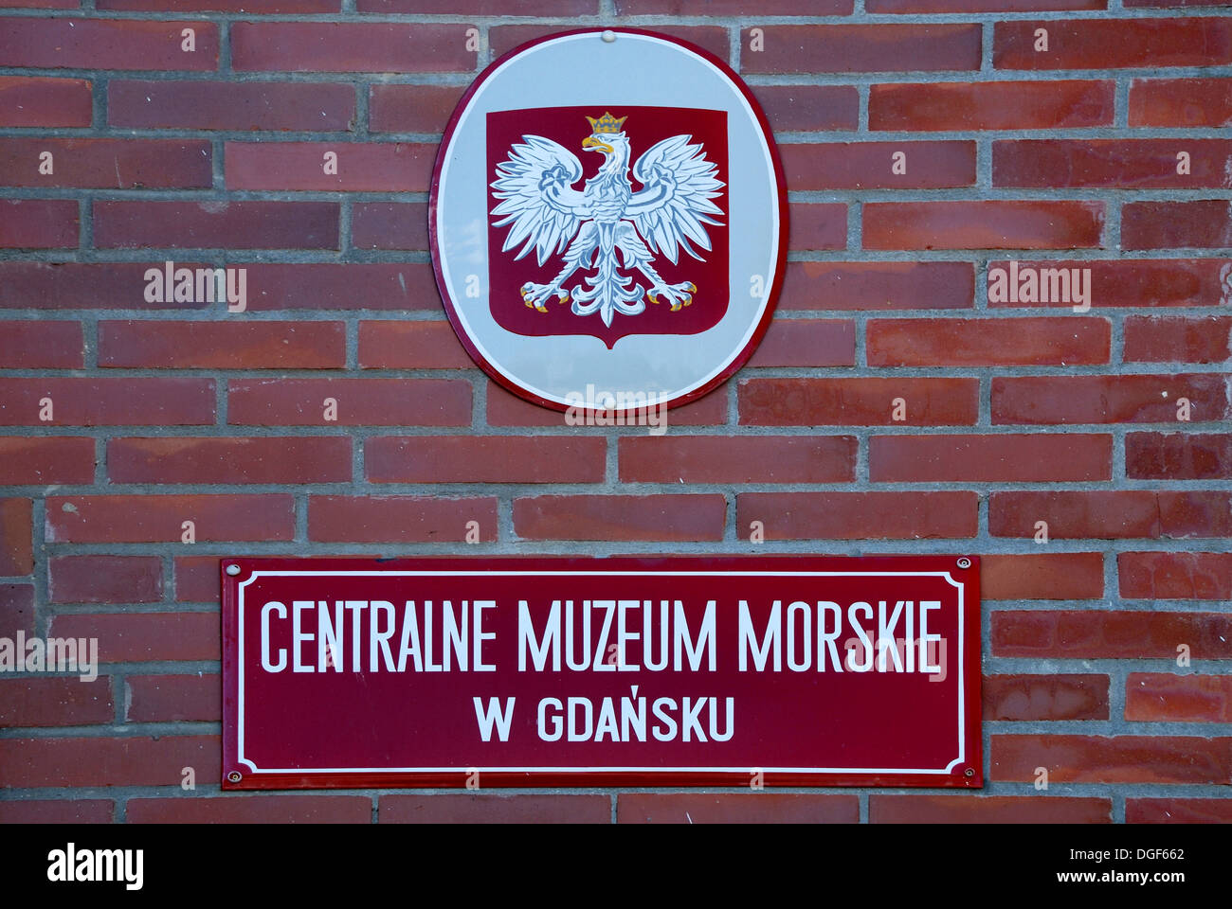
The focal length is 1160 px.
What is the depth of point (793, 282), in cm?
118.3
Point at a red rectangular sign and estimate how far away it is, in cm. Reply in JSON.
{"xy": [604, 672], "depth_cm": 117.6}
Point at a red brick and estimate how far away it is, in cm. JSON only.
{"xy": [168, 519], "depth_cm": 117.4}
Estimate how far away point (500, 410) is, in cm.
117.9
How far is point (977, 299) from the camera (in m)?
1.182
